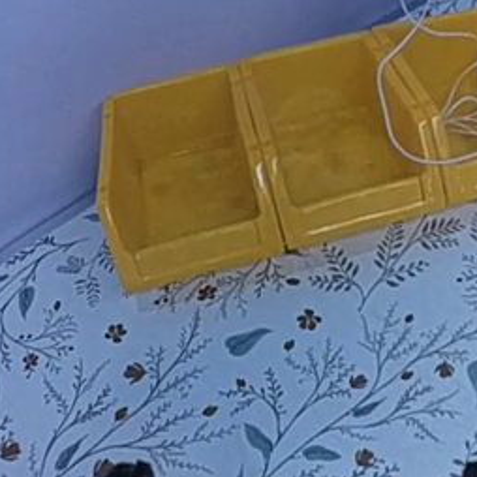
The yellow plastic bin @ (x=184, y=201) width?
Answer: Roughly 12.0 centimeters.
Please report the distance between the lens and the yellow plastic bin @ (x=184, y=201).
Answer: 53.1 centimeters.
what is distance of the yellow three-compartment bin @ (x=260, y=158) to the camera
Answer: About 44.4 centimeters.
